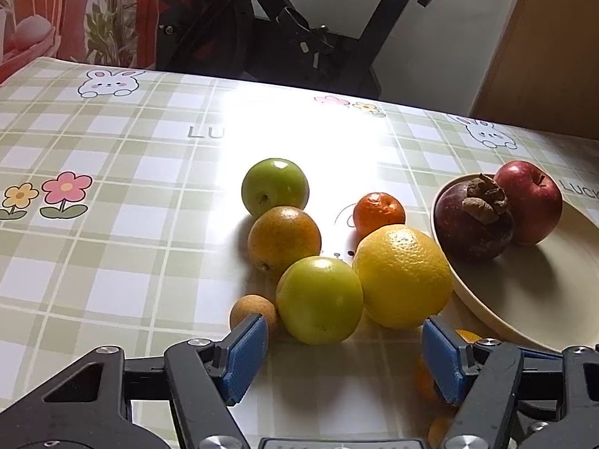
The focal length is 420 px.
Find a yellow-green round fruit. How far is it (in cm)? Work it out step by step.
Location: (320, 300)
Edges: (315, 256), (323, 344)
Size in the image = sqrt((323 - 315)**2 + (344 - 256)**2) = 88 px
Real size ~ 4.5 cm
Depth = focal length * real size / size in the image = 420 * 4.5 / 88 = 21.5 cm
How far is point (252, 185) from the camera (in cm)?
25.9
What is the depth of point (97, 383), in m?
0.08
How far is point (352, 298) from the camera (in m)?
0.21
